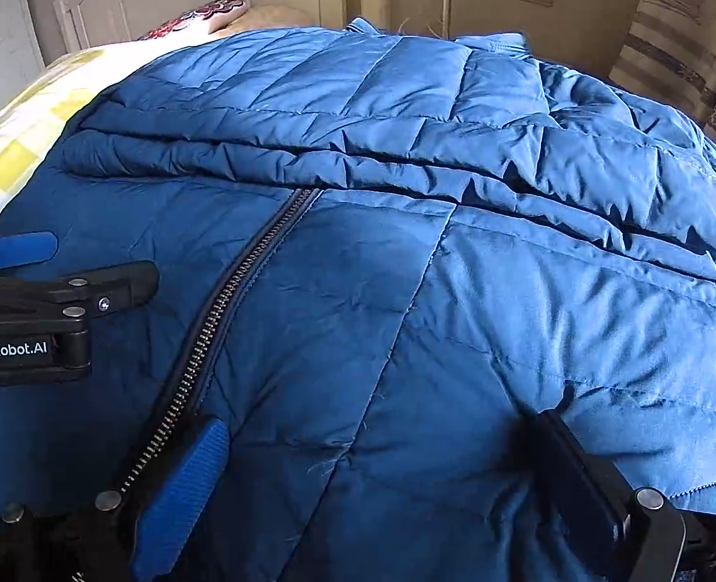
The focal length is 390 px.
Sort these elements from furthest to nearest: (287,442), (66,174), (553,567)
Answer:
1. (66,174)
2. (287,442)
3. (553,567)

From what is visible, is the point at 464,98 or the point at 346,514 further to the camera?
the point at 464,98

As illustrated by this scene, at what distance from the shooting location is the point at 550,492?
0.084 meters

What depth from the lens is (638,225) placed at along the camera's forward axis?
0.127 m

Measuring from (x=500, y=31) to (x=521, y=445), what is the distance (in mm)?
1095

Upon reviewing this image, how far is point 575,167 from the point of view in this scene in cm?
13.0

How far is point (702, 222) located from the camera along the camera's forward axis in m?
0.110

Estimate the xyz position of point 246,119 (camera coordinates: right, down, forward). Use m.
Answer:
(-0.058, -0.088, 0.180)

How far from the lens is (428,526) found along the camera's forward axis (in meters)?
0.085

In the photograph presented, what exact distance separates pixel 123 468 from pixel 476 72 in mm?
243

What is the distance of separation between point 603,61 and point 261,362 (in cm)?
114.3

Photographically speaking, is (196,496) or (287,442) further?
(287,442)

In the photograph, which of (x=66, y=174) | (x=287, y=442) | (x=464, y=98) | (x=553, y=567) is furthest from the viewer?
(x=66, y=174)

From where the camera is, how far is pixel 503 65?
0.628 ft

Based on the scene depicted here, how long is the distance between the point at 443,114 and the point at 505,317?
97 mm

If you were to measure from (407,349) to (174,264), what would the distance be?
10.2 cm

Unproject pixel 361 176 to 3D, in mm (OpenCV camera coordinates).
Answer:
(1, -49, 163)

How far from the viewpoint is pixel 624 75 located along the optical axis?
564 mm

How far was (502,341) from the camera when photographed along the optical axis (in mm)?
113

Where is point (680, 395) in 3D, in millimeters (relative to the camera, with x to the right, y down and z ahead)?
(107, 33, 93)

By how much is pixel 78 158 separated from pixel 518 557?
1.061 ft

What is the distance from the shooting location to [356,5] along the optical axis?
0.883 m

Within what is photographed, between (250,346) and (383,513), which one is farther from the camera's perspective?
(250,346)
